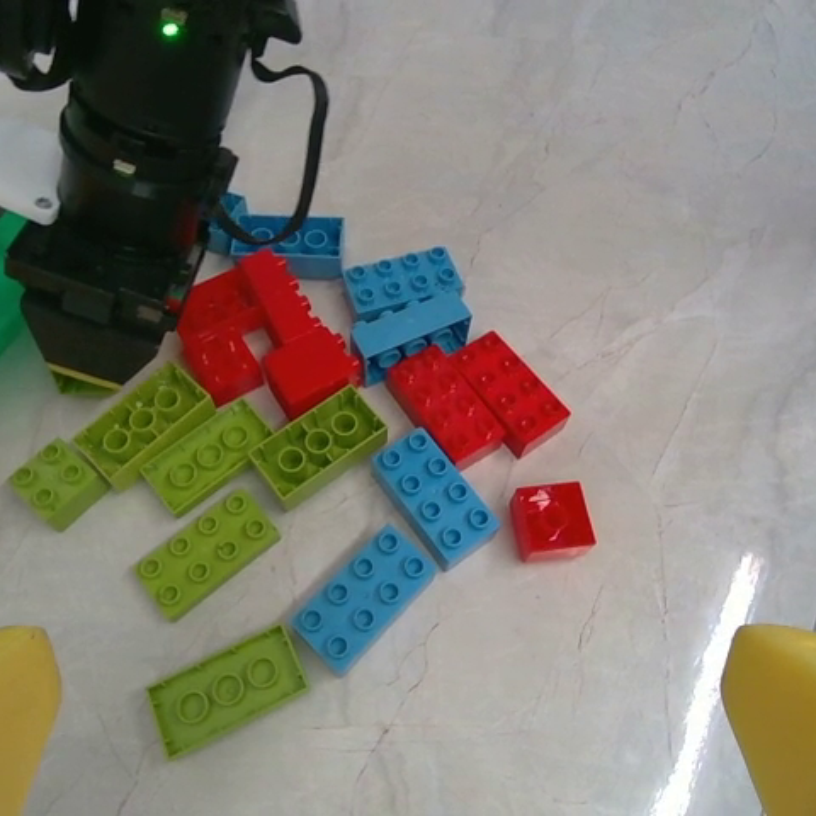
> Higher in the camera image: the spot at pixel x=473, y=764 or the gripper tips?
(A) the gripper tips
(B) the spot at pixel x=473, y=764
A
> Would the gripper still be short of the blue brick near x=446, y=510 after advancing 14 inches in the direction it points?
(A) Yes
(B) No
B
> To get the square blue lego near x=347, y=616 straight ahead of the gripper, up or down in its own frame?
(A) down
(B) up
A
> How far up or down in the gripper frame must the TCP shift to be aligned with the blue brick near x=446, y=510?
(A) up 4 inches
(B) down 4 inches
B
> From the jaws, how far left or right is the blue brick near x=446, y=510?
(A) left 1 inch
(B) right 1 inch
B
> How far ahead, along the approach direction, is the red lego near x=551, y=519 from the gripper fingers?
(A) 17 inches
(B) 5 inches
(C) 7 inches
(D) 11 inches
C
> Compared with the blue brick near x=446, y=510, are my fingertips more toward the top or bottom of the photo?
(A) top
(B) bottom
B
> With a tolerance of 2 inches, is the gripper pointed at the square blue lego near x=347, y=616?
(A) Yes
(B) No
B
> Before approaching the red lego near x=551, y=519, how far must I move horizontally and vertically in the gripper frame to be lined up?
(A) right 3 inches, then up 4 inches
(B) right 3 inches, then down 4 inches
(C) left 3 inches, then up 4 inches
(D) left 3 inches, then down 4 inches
B
